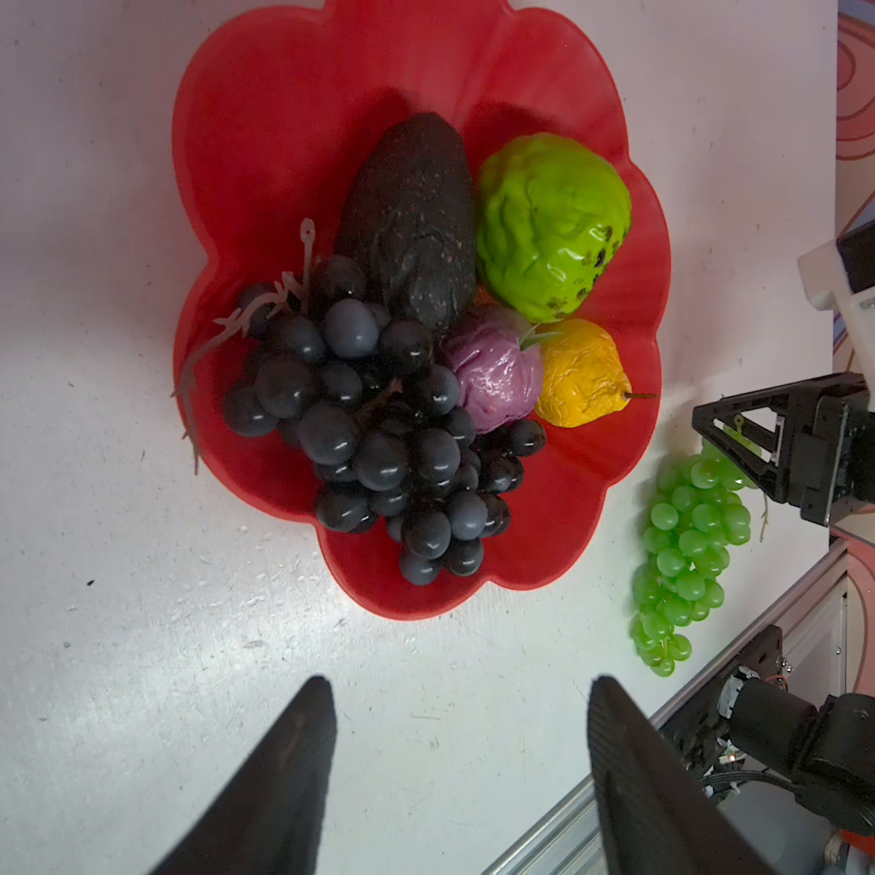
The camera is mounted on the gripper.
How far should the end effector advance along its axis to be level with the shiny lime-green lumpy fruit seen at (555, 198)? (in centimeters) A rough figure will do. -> 16 centimeters
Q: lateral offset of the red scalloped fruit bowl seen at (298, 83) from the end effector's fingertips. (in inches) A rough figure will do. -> left: 2 inches
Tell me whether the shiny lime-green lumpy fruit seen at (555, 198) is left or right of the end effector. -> right
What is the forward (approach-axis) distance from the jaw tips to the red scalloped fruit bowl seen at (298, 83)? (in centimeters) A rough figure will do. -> 14 centimeters
